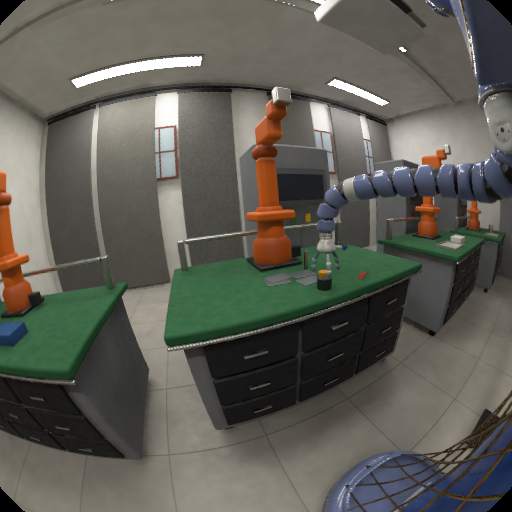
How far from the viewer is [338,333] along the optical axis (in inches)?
37.43

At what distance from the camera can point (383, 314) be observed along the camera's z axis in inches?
41.97

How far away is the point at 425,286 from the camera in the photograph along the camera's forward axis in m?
1.477

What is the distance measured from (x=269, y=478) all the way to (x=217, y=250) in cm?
352.7

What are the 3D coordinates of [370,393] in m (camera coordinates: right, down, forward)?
(0.799, 0.960, 1.074)

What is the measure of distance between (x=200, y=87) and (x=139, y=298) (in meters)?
4.107

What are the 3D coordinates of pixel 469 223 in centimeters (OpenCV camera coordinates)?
(369.8, -56.3, 220.2)

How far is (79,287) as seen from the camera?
302.4 centimetres

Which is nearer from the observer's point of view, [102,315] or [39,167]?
[102,315]

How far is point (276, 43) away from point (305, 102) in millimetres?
1878

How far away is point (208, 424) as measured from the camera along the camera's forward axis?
997 millimetres

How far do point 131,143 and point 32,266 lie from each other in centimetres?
296.8

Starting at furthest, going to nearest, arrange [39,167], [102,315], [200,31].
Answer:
[39,167] > [200,31] > [102,315]

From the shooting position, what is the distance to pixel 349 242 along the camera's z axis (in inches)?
190.49

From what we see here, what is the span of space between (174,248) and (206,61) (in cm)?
351.9

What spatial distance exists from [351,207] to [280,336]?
4.699 metres

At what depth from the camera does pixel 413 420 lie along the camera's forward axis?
2.403 ft

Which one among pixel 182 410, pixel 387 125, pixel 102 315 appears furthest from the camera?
pixel 387 125

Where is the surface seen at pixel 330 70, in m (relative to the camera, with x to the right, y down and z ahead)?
(1.460, -3.635, 2.734)

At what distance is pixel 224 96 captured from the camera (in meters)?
3.213

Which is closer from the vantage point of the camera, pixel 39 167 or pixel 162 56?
pixel 162 56

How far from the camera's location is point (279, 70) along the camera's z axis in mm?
2868

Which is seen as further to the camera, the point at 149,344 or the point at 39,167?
the point at 39,167
